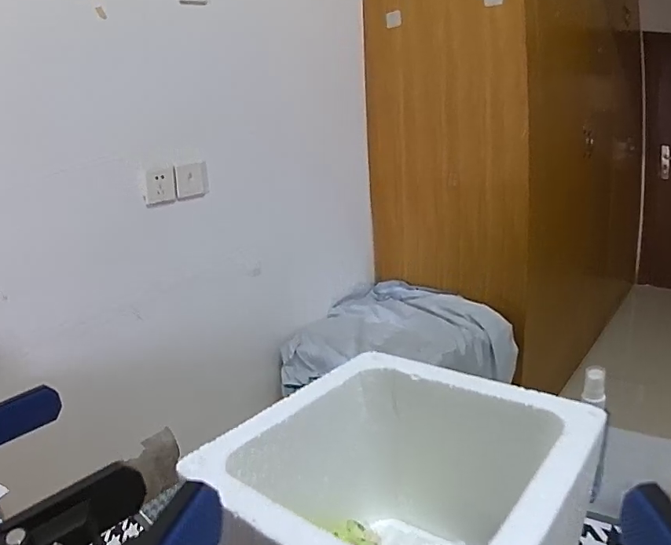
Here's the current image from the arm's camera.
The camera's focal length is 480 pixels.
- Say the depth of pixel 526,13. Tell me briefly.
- I'd say 1.2 m.
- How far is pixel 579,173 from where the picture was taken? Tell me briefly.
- Pixel 579,173 sits about 1.7 m away.
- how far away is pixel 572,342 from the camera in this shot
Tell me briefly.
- Roughly 2.0 m.
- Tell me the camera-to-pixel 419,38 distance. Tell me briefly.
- That's 1.4 m.
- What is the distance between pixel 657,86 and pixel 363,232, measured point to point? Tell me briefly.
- About 2.8 m.
